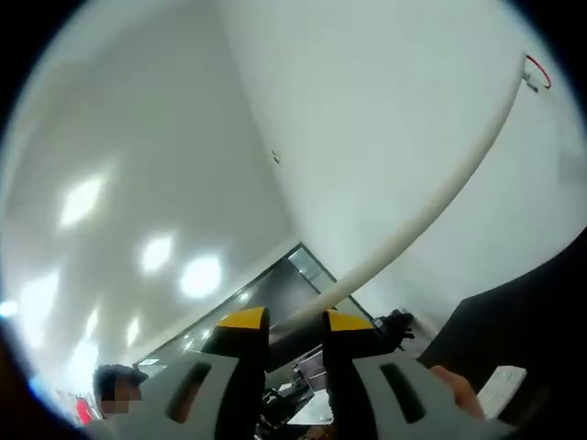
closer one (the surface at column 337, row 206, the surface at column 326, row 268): the surface at column 337, row 206
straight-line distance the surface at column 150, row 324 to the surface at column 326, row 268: 3.00 meters
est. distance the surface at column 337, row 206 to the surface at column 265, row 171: 0.87 meters
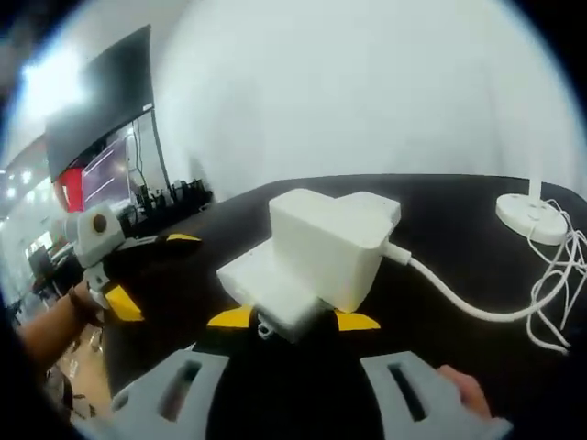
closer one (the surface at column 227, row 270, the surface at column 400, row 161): the surface at column 227, row 270
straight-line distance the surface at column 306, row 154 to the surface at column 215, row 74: 0.77 meters
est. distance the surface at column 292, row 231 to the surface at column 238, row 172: 0.99 meters
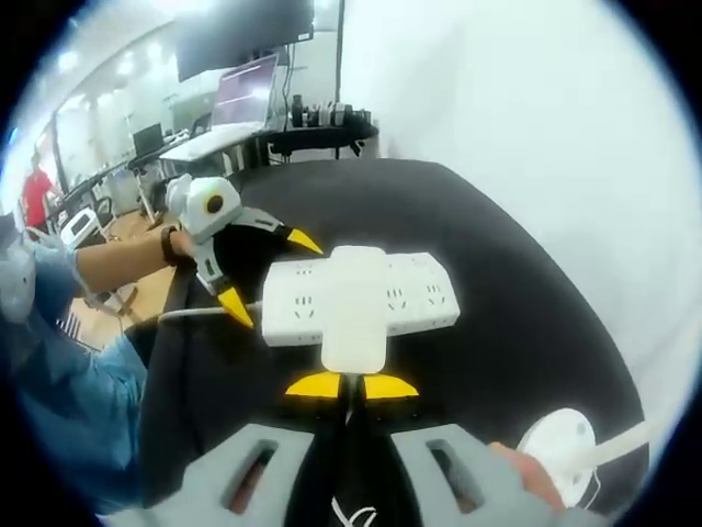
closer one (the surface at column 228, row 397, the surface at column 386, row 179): the surface at column 228, row 397
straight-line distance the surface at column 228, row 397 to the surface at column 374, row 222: 0.33 meters
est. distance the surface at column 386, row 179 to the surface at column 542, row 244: 0.41 meters
